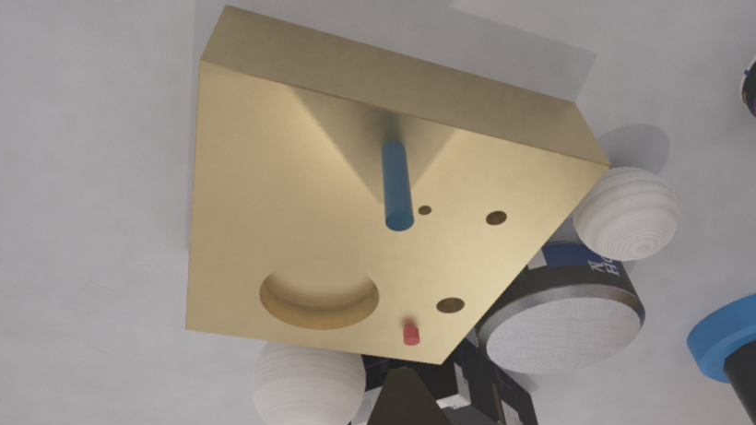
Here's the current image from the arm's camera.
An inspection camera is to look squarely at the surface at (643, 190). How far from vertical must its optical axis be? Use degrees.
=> 74°.
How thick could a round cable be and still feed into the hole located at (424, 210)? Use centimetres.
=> 0.5 centimeters.
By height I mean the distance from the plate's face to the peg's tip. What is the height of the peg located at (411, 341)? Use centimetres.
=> 0.6 centimeters.
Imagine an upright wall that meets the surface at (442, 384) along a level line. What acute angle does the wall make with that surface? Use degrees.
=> 0°.
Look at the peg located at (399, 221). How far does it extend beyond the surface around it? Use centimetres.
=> 3.2 centimeters.
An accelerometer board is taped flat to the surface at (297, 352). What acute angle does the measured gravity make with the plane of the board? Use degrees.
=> 0°.
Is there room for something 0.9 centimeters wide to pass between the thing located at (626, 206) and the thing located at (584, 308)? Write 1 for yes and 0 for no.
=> 1
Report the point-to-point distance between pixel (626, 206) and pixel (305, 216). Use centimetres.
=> 12.4 centimeters.
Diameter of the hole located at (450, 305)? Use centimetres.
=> 1.3 centimeters.
